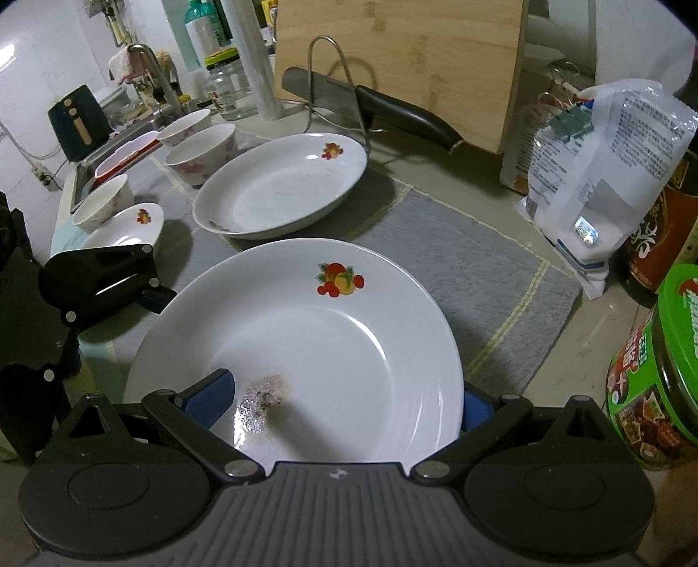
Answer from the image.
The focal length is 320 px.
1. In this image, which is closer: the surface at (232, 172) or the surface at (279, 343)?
The surface at (279, 343).
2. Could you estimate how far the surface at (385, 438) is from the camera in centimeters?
About 13.1 cm.
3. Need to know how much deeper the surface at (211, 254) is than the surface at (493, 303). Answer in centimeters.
About 9.2 cm.
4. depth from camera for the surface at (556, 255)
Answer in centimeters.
About 21.0 cm.
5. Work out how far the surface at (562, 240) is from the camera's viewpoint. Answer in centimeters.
About 19.5 cm.
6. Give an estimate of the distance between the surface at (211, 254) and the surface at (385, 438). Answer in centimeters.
About 23.6 cm.
